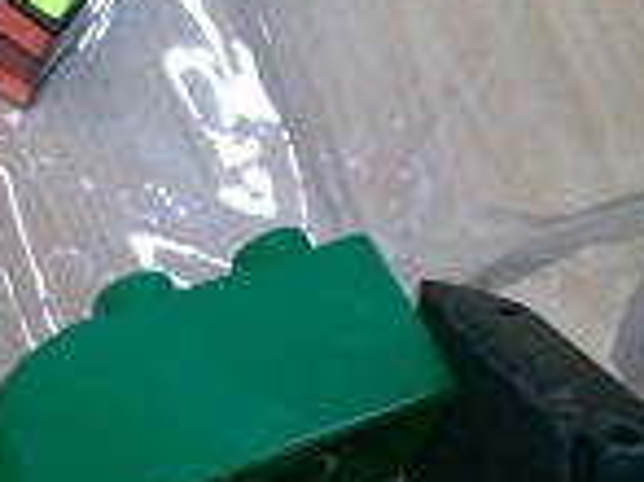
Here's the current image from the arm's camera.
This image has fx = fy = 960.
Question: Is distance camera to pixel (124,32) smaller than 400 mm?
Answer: Yes.

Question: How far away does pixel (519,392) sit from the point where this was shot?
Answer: The camera is 8.1 cm from pixel (519,392).

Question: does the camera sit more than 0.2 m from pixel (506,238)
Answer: Yes.

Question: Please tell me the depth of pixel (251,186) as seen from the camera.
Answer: Roughly 27.2 cm from the viewpoint.

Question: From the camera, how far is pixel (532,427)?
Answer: It's about 7.9 cm away.

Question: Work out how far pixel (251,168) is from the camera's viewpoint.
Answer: Its depth is about 27.3 cm.

